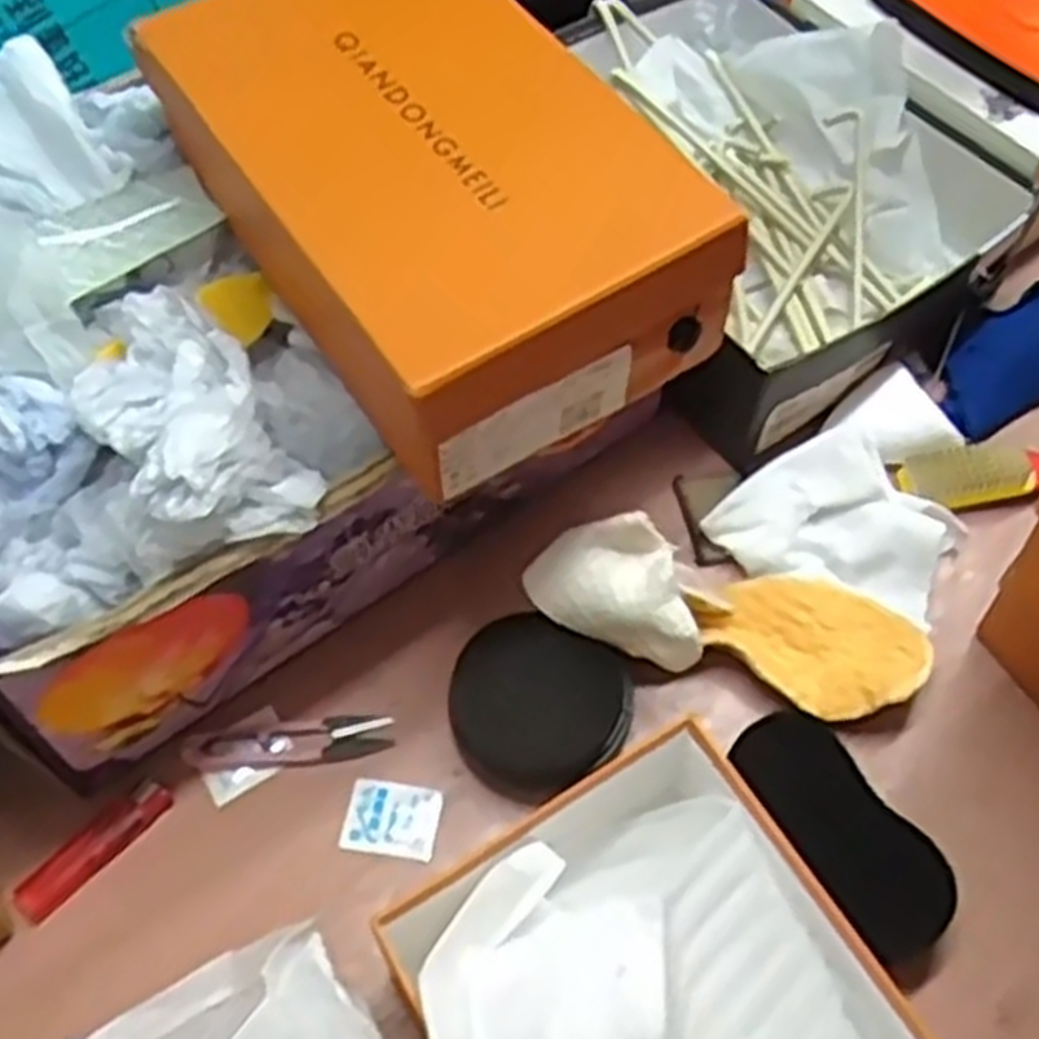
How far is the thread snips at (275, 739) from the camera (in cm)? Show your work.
Endpoints: (182, 755), (391, 724)
Physical size ~ 11.0 cm
Size in the image = sqrt((391 - 182)**2 + (755 - 724)**2) = 211 px
Focal length ~ 1170 px
Distance from the camera = focal length * physical size / size in the image = 1170 * 11.0 / 211 = 61.0 cm
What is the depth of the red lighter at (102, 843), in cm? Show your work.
Endpoints: (19, 912), (163, 785)
Physical size ~ 9.4 cm
Size in the image = sqrt((163 - 19)**2 + (912 - 785)**2) = 192 px
Distance from the camera = focal length * physical size / size in the image = 1170 * 9.4 / 192 = 57.3 cm
